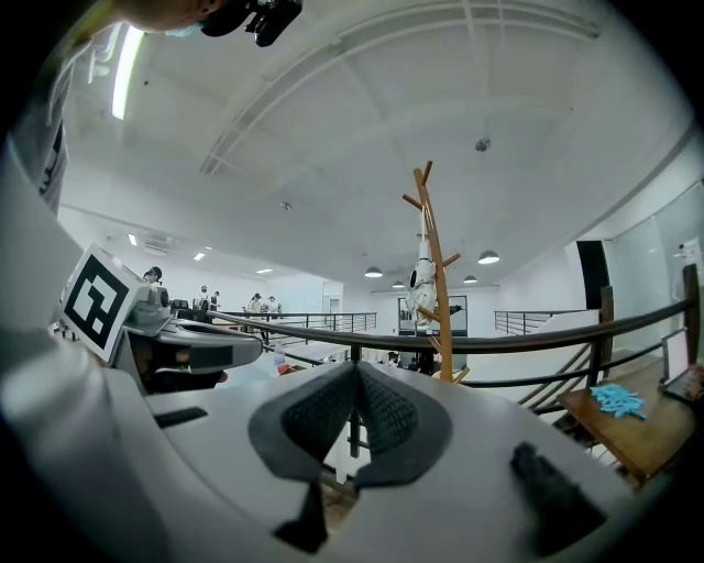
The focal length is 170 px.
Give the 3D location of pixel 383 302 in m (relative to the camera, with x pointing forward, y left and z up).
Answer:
(7.887, -1.377, -1.105)

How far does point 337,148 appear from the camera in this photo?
2318mm

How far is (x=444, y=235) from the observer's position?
435.6cm

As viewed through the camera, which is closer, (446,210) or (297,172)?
(297,172)

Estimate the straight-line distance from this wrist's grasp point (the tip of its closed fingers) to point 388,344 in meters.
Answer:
0.92

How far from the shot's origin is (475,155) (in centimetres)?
201.5

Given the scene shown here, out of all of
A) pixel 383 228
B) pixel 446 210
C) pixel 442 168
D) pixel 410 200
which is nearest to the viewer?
pixel 410 200

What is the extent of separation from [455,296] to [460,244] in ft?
11.29

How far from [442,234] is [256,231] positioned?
5358 millimetres

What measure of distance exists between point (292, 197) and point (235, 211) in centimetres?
159.8

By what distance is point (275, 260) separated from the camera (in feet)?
17.52

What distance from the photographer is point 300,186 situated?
3.11m

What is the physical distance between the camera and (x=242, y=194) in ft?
10.04

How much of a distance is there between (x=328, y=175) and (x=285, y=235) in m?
2.52

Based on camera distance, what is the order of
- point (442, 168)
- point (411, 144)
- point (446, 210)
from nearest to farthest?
1. point (411, 144)
2. point (442, 168)
3. point (446, 210)

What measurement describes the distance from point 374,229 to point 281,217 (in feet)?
8.33

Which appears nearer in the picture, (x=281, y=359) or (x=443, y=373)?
(x=443, y=373)

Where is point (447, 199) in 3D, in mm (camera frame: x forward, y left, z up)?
(3128, -2002, 1749)

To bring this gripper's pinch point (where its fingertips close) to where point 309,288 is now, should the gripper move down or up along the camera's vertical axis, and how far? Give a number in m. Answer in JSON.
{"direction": "down", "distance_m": 0.292}

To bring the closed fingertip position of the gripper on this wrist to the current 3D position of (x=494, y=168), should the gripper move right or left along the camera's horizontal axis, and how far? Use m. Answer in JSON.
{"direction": "right", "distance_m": 2.522}

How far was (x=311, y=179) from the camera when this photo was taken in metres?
2.96

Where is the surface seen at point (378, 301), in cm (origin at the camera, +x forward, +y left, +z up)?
(788.7, -116.3, -104.9)

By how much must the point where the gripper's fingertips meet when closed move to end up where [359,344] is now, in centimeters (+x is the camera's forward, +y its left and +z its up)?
(91.5, -3.5, -36.2)

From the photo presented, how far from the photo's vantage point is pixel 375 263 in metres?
6.46

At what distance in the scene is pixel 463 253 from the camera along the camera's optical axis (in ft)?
16.53

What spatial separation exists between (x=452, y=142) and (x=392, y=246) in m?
3.49

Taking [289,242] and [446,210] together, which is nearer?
[446,210]
